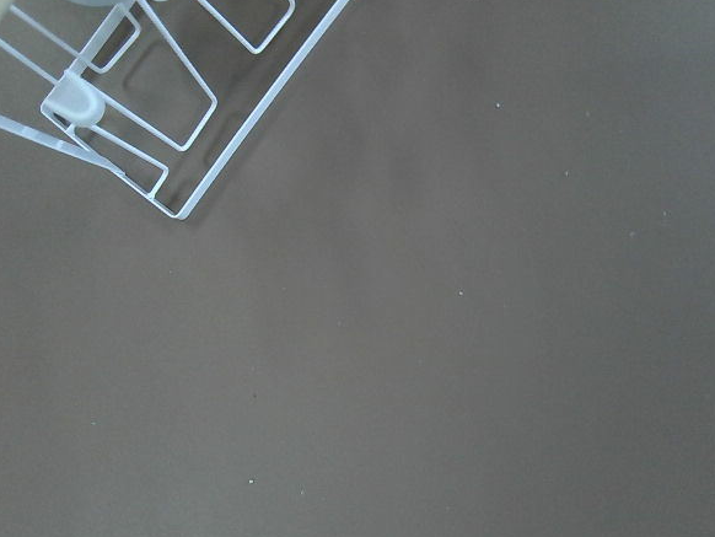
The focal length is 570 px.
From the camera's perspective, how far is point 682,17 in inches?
15.38

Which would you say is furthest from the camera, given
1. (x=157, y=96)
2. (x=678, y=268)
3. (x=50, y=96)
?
(x=157, y=96)

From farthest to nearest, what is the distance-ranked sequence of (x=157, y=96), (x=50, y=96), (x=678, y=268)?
(x=157, y=96) > (x=678, y=268) > (x=50, y=96)

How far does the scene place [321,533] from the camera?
15.89 inches

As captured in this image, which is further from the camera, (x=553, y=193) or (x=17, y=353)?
(x=17, y=353)

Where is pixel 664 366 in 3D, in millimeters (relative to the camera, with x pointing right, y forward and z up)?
(207, 389, -67)

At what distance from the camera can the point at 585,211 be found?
1.292ft

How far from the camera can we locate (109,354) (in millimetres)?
416

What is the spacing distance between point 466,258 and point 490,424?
0.382ft

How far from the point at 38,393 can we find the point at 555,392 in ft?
1.231

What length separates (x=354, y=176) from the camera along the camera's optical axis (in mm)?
405

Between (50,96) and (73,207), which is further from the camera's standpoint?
(73,207)

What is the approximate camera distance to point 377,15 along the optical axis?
406 millimetres

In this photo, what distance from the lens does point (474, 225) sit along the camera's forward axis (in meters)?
0.399

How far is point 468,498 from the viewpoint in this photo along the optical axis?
39.6cm

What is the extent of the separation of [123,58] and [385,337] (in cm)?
27.8

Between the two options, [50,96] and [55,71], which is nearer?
[50,96]

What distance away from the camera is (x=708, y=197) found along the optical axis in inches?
15.28

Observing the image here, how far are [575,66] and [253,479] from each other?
1.203 feet

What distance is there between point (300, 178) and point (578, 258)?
0.200m

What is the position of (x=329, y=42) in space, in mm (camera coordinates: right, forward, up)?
(-20, 408, 160)

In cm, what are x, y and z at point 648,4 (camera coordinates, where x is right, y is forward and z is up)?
(19.6, 39.2, 17.9)

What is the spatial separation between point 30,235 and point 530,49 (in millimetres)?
384
